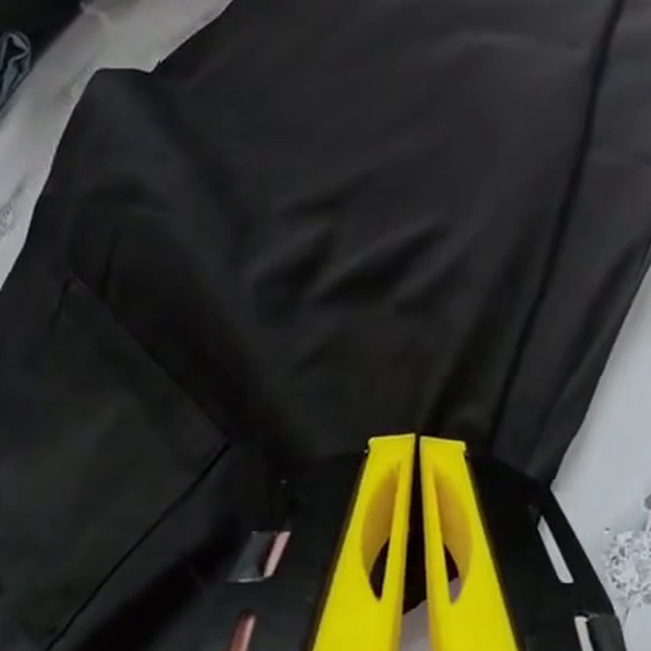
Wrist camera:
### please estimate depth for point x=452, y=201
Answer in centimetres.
20.3 centimetres

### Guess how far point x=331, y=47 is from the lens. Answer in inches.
9.8 inches

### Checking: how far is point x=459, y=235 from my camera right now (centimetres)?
19.5 centimetres

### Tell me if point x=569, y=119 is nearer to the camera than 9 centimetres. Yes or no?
no

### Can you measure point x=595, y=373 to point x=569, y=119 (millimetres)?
127 millimetres

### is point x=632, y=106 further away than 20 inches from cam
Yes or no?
no

